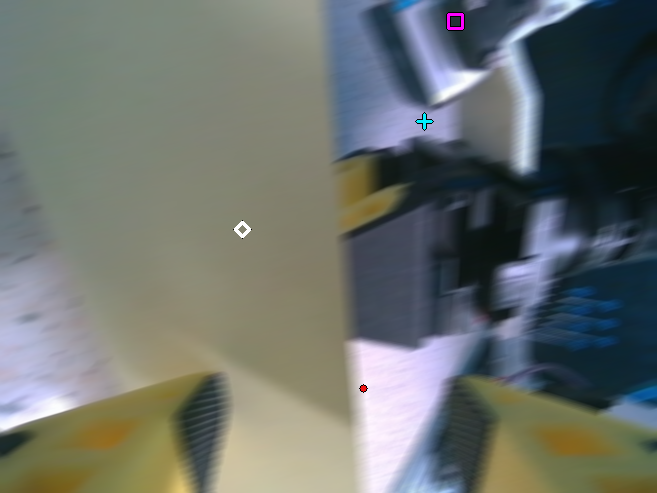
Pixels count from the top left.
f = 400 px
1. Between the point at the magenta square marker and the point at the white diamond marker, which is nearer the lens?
point at the white diamond marker
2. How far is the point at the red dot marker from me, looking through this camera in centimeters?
28.0
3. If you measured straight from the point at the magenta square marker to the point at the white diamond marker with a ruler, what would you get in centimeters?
9.9
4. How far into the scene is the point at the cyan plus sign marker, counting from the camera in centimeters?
31.7
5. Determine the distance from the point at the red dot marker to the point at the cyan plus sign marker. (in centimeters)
20.9
